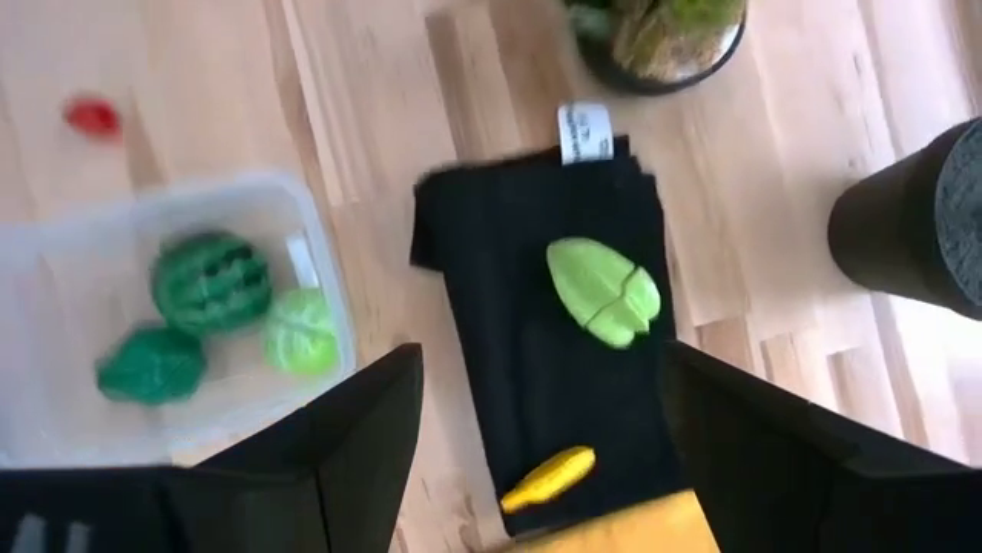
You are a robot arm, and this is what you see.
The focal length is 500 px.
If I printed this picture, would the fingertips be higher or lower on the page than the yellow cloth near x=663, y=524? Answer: Higher
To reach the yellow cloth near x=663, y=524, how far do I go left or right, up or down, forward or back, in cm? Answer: Right 9.7cm / down 21.2cm / forward 15.3cm
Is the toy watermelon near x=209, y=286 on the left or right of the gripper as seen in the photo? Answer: Left
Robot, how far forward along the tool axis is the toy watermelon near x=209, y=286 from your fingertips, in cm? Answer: 14.1cm
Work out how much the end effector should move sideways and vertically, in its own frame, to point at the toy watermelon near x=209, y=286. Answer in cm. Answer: Left 16.1cm / down 3.8cm
